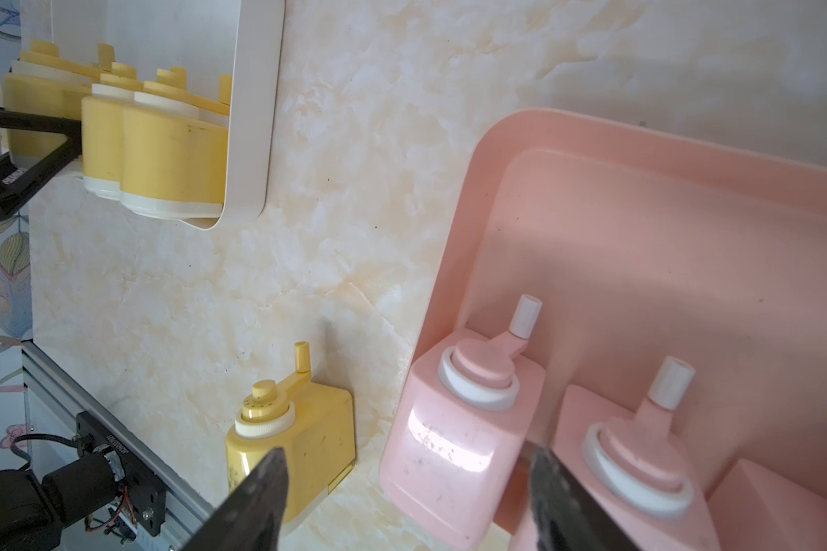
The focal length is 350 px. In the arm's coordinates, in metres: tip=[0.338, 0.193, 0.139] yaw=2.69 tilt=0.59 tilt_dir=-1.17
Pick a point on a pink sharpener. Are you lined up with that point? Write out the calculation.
Pink sharpener: pixel (456, 445)
Spot straight below the gripper: (468, 397)
Gap right in the picture ≈ -0.003 m
Gap up in the picture ≈ -0.017 m
Picture right, in the arm's axes = (cos(yaw), sin(yaw)) = (cos(2.69), sin(2.69)) = (-0.900, 0.436)
Picture up, in the arm's axes = (-sin(yaw), cos(yaw)) = (-0.436, -0.900)
Move = gap right × picture right + gap up × picture up = -0.003 × (-0.900, 0.436) + (-0.017) × (-0.436, -0.900) = (0.010, 0.014) m
Goal = tip + move = (0.338, 0.193) + (0.010, 0.014) = (0.348, 0.207) m
Distance to move = √(0.010² + 0.014²) = 0.017 m
Lined up (within 0.02 m)? 0.017 < 0.02, so yes
